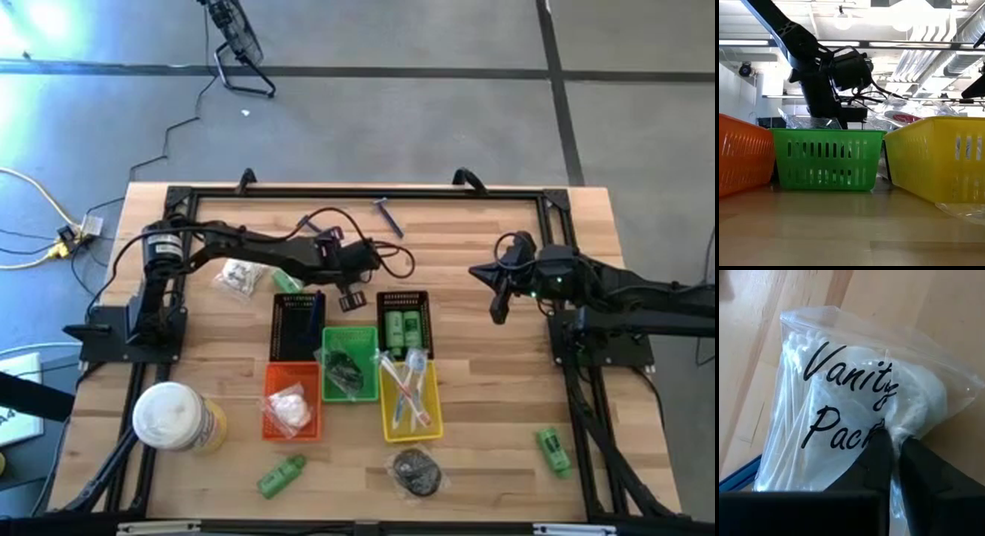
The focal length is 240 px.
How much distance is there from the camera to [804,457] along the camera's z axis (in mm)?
102

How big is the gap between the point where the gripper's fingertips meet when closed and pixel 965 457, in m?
0.031

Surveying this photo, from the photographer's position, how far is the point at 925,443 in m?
0.104

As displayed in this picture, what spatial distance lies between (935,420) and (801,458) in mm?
58

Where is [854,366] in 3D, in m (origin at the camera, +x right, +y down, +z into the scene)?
(0.001, -0.015, 0.097)

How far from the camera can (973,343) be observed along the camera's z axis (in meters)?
0.098

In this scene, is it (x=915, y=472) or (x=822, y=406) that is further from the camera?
(x=822, y=406)

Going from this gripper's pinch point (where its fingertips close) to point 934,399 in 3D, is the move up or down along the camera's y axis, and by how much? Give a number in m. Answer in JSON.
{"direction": "up", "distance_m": 0.022}

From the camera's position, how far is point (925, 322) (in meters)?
0.107

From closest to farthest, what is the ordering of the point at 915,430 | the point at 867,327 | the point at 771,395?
1. the point at 915,430
2. the point at 867,327
3. the point at 771,395

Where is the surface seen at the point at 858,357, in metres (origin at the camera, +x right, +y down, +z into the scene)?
(0.003, -0.019, 0.098)

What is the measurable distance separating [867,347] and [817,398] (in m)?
0.031

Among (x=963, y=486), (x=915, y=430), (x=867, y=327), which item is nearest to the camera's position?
(x=963, y=486)

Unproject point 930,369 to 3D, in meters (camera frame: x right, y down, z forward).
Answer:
(0.033, -0.014, 0.099)

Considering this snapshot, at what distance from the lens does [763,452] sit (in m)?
0.123

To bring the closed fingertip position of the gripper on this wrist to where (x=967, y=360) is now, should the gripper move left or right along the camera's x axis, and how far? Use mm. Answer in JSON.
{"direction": "right", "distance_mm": 30}

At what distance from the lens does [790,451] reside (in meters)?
0.107

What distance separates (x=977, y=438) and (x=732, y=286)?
0.166 metres

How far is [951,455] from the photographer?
9.9cm

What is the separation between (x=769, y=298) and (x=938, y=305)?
9.6 centimetres

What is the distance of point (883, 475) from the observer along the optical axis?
2.61 inches

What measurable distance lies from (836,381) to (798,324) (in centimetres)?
4.1

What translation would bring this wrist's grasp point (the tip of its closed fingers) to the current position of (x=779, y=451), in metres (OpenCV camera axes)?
(-0.052, 0.002, 0.003)

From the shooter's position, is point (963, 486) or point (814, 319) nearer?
point (963, 486)

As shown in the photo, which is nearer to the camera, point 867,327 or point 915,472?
point 915,472

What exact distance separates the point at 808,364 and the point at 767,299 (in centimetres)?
6.6

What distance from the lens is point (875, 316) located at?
4.59 inches
